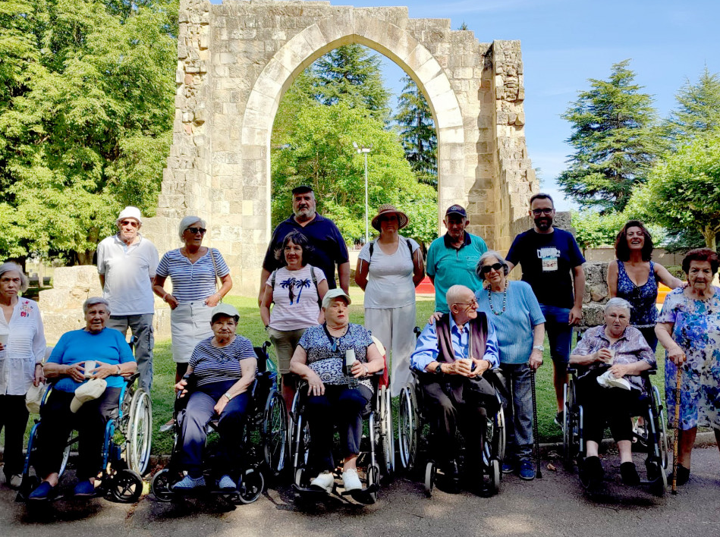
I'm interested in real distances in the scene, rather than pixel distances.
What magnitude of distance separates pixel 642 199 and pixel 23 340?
28542 mm

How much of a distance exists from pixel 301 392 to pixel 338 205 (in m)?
30.6

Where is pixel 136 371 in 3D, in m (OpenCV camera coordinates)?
(-1.57, 0.72, 4.58)

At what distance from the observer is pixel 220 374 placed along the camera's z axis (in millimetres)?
4413

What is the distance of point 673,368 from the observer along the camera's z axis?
4.33m

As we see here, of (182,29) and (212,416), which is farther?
(182,29)

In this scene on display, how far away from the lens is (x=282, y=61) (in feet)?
47.9

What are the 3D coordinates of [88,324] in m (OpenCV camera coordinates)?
(-1.85, 0.38, 4.44)

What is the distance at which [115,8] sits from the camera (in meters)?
24.1

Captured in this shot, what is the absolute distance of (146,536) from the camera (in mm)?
3654

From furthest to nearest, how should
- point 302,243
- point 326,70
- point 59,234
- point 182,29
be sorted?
point 326,70, point 59,234, point 182,29, point 302,243

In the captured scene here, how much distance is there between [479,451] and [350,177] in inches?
1150

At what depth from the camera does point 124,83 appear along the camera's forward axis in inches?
864

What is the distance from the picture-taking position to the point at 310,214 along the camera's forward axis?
17.6 ft

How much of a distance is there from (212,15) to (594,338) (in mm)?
13159

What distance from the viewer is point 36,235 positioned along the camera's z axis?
60.4 ft

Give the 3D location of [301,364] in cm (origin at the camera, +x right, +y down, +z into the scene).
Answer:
(-39, 65, 435)

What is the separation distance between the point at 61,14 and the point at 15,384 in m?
20.6

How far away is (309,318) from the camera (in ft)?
15.9

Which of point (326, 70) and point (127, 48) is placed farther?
point (326, 70)

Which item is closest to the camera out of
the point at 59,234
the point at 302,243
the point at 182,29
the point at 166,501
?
the point at 166,501

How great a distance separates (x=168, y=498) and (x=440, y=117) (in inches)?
471

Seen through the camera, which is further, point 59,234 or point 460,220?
point 59,234
